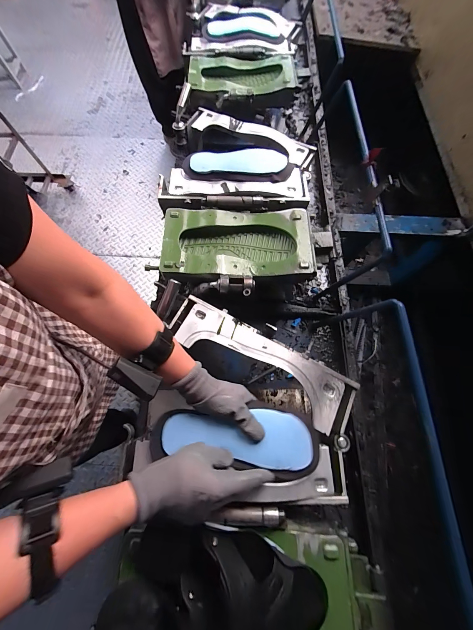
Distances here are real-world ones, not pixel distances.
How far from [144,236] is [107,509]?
4.742 ft

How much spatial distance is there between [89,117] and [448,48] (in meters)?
2.18

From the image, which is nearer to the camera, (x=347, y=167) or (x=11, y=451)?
(x=11, y=451)

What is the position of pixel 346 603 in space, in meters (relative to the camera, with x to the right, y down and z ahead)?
(0.153, 0.403, 0.419)

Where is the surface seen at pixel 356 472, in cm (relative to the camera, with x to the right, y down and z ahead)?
(25.6, 33.4, 61.1)

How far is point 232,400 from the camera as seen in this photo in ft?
1.40

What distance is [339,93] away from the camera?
2.261 ft

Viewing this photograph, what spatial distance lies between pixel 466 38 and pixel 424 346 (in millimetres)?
1275

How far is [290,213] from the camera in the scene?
588 millimetres

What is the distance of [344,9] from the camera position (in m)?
1.12

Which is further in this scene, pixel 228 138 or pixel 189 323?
pixel 228 138

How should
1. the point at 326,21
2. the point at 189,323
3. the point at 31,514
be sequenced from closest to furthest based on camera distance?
1. the point at 31,514
2. the point at 189,323
3. the point at 326,21

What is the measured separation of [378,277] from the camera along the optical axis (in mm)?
1358

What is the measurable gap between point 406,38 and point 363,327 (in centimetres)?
139.4

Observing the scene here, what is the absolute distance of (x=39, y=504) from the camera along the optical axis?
303 millimetres

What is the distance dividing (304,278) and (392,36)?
56.94 inches

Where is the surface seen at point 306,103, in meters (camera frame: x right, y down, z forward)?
(0.265, -0.818, 0.923)

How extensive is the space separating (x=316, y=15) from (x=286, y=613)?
192.5 cm

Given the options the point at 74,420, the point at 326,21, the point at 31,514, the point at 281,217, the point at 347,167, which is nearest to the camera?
the point at 31,514

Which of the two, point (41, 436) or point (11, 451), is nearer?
point (11, 451)

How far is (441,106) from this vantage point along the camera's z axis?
4.093ft

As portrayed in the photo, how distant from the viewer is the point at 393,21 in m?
1.09

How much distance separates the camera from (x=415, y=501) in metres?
1.22
